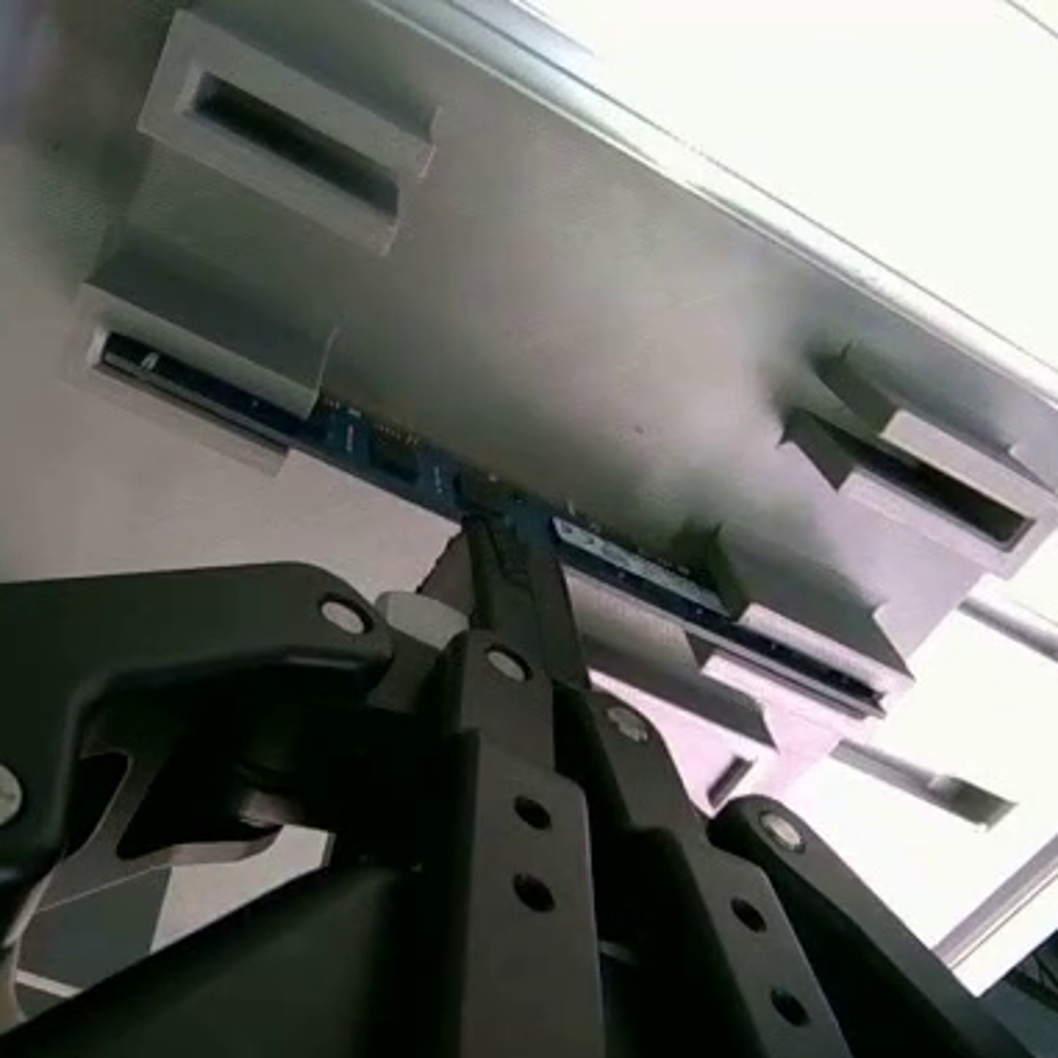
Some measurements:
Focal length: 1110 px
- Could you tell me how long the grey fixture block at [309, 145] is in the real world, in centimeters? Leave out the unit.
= 3.6
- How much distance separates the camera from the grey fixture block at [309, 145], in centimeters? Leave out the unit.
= 14.5
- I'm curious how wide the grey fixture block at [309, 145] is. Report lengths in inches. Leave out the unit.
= 0.6
